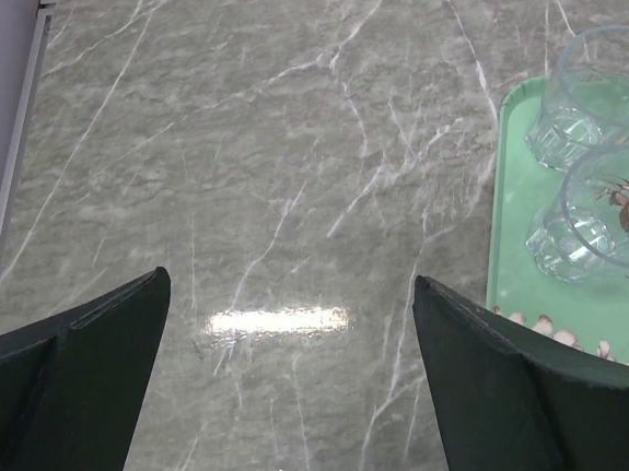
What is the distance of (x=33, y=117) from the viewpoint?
0.444m

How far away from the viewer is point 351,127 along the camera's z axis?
406mm

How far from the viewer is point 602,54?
0.405 metres

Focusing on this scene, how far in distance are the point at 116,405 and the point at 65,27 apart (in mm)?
517

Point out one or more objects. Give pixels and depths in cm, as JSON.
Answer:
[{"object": "mint-green blossom-printed tray", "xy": [511, 220], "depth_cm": 36.2}]

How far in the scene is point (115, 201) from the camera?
0.405m

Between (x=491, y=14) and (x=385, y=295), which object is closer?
(x=385, y=295)

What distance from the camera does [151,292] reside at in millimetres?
134

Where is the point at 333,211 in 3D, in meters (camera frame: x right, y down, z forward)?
(0.016, -0.021, 0.383)

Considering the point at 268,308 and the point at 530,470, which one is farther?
the point at 268,308

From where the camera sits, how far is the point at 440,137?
0.395 m

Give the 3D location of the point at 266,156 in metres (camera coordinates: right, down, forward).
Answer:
(-0.046, -0.075, 0.405)

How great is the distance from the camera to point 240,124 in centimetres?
41.8

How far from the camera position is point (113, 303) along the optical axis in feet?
0.362

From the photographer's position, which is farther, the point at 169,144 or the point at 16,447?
the point at 169,144

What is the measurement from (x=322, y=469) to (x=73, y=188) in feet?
1.122

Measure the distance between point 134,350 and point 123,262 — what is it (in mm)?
293

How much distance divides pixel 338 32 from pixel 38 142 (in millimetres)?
331
